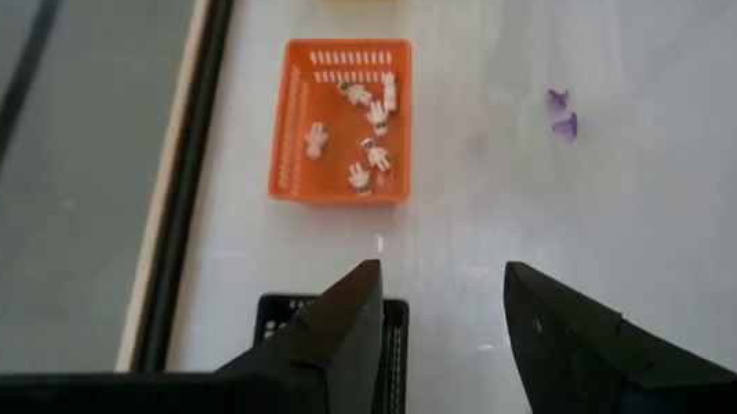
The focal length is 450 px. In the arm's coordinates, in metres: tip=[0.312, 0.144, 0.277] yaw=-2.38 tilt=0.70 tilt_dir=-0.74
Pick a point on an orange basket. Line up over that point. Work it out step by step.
Orange basket: pixel (325, 62)
Spot straight below the gripper: (438, 342)
Gap right in the image ≈ -0.101 m
Gap up in the image ≈ 0.251 m
Image right, in the arm's axes = (cos(yaw), sin(yaw)) = (cos(-2.38), sin(-2.38)) = (-0.724, -0.690)
Image up, in the arm's axes = (-sin(yaw), cos(yaw)) = (0.690, -0.724)
Move = gap right × image right + gap up × image up = -0.101 × (-0.724, -0.690) + 0.251 × (0.690, -0.724) = (0.246, -0.112) m
Target = tip + move = (0.312, 0.144) + (0.246, -0.112) = (0.558, 0.032) m
Distance to move = √(0.246² + (-0.112)²) = 0.270 m
Lined up before the move (within 0.02 m)? 0.270 ≥ 0.02, so no
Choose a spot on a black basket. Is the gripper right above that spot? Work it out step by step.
Black basket: pixel (279, 307)
Spot straight below the gripper: (438, 342)
Gap right in the image ≈ -0.120 m
Gap up in the image ≈ 0.023 m
Image right, in the arm's axes = (cos(yaw), sin(yaw)) = (cos(-2.38), sin(-2.38)) = (-0.724, -0.690)
Image up, in the arm's axes = (-sin(yaw), cos(yaw)) = (0.690, -0.724)
Move = gap right × image right + gap up × image up = -0.120 × (-0.724, -0.690) + 0.023 × (0.690, -0.724) = (0.103, 0.066) m
Target = tip + move = (0.312, 0.144) + (0.103, 0.066) = (0.415, 0.210) m
Distance to move = √(0.103² + 0.066²) = 0.122 m
Lined up (within 0.02 m)? 0.122 ≥ 0.02, so no
